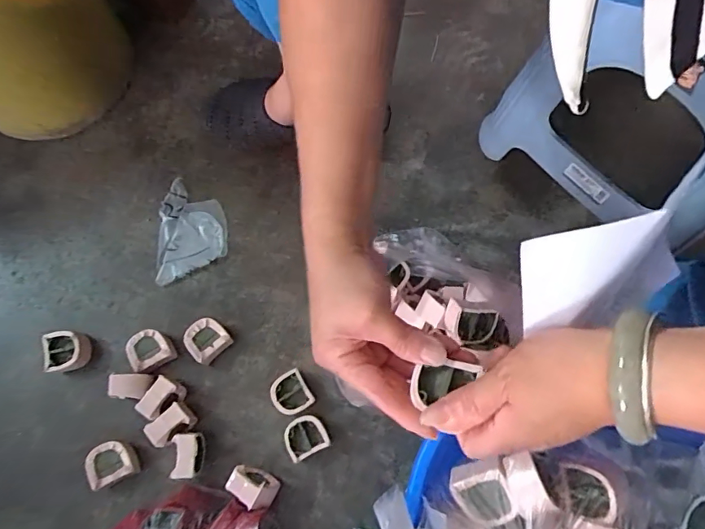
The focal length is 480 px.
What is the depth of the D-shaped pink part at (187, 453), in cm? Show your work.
Opposite edges: (187, 432), (187, 479)
Physical size ≈ 5.2 cm
Apparent size = 479 - 432 = 47 px
Depth = focal length × physical size / apparent size = 480 × 5.2 / 47 = 53.1 cm
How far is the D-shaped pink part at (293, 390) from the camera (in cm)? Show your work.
Opposite edges: (279, 376), (300, 412)
Physical size ≈ 4.9 cm
Apparent size = √((300 - 279)² + (412 - 376)²) = 42 px
Depth = focal length × physical size / apparent size = 480 × 4.9 / 42 = 56.0 cm
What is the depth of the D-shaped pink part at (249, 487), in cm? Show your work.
Opposite edges: (229, 475), (273, 500)
Physical size ≈ 5.5 cm
Apparent size = √((273 - 229)² + (500 - 475)²) = 51 px
Depth = focal length × physical size / apparent size = 480 × 5.5 / 51 = 51.8 cm
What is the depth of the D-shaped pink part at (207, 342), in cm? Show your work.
Opposite edges: (190, 354), (222, 324)
Physical size ≈ 5.2 cm
Apparent size = √((222 - 190)² + (354 - 324)²) = 44 px
Depth = focal length × physical size / apparent size = 480 × 5.2 / 44 = 56.7 cm
